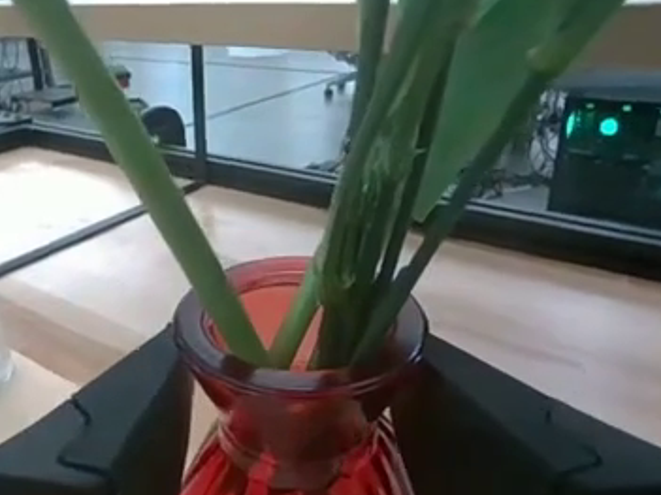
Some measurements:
### Not the pixel distance, the real one: how far is the red vase at pixel (300,435) from the point at (289,106), in cm?
roughly 449.0 cm

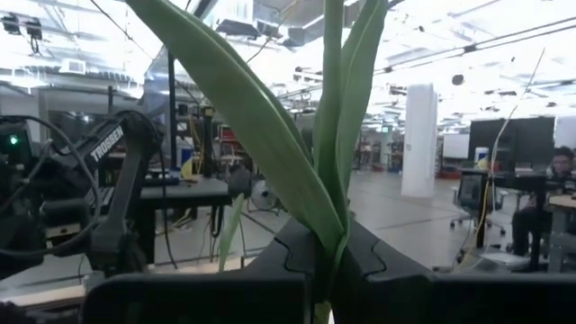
### Not the pixel distance, the real one: how far is the person at pixel (557,166) from the point at (58,78), in cm?
roughly 589.8 cm

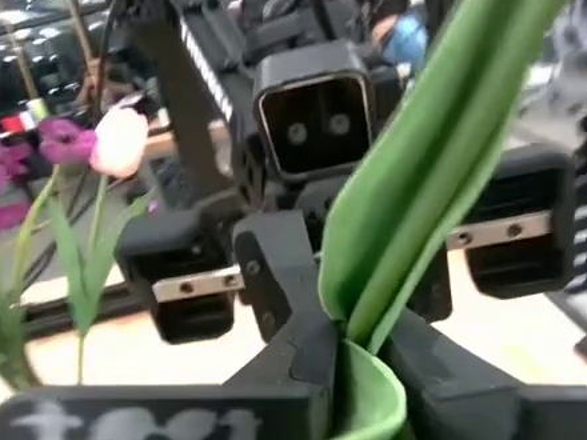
### Not the pixel distance, the real one: how far is the point at (103,380) from the folded leaf at pixel (368,322), in cm?
roughly 53.0 cm

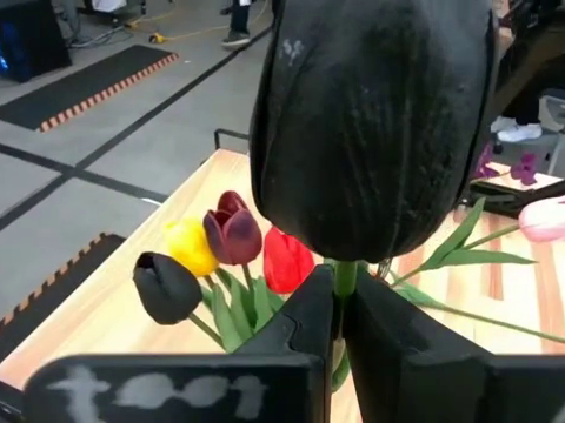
### Not the pixel distance, the real one: how far is the point at (52,330) from the dark tulip at pixel (369,118), in cm?
roughly 39.8 cm

